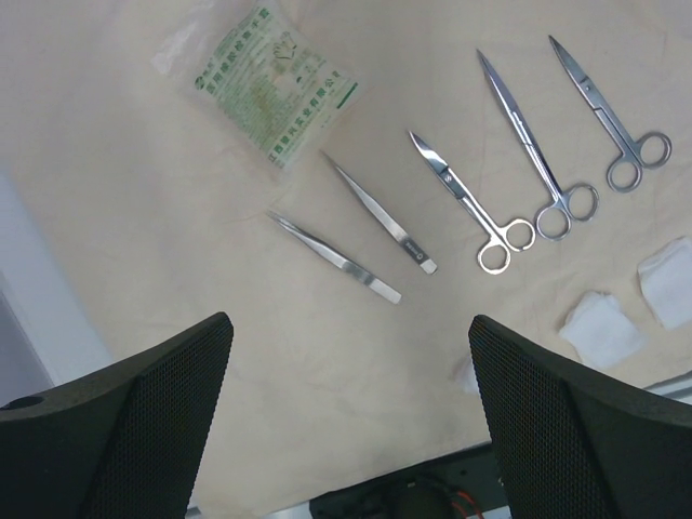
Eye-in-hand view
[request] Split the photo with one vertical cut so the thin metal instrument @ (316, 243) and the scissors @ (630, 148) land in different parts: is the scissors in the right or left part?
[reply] right
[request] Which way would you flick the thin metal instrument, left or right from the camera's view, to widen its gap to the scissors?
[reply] left
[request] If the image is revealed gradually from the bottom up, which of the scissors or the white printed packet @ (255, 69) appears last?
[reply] the white printed packet
